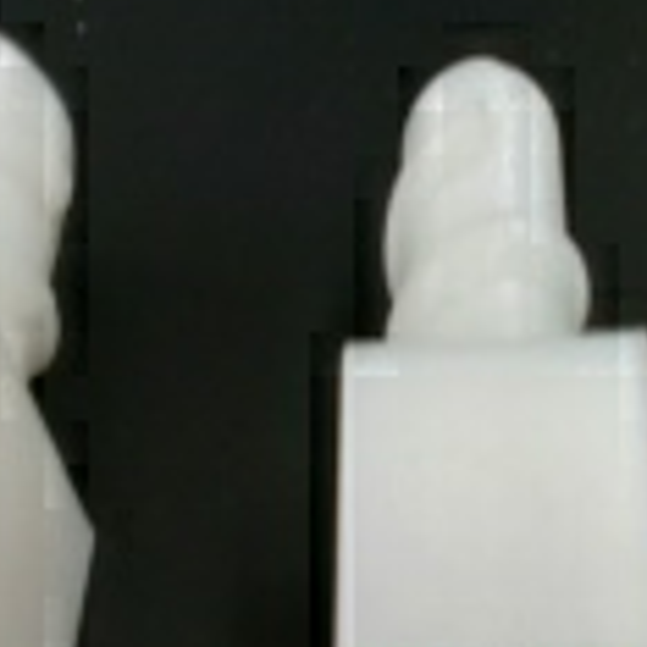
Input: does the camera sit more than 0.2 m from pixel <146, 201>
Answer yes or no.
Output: No.
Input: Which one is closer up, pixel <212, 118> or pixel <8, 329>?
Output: pixel <8, 329>
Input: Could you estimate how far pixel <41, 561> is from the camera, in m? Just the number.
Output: 0.10
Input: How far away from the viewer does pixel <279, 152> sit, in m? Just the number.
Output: 0.13
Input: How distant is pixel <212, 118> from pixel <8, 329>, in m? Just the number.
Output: 0.04
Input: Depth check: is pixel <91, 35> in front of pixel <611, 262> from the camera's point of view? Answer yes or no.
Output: No.
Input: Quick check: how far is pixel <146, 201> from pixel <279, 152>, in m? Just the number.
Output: 0.02
